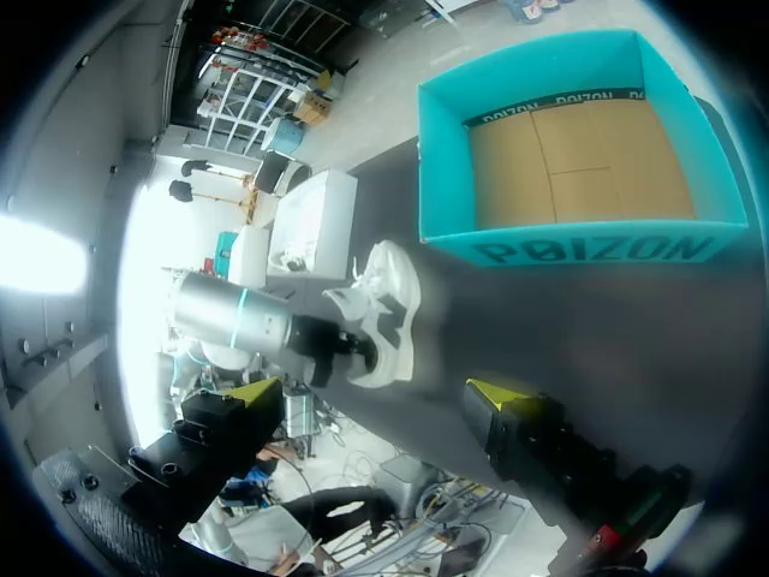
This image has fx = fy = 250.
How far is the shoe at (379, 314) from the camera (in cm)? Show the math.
Physical size ≈ 22.4 cm
Edge pixels: (365, 267), (398, 379)
Size in the image = √((398 − 365)² + (379 − 267)²) = 117 px
Depth = focal length × physical size / size in the image = 250 × 22.4 / 117 = 47.9 cm
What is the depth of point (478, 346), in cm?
38.1
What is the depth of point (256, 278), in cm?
118.0
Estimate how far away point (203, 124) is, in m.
3.21
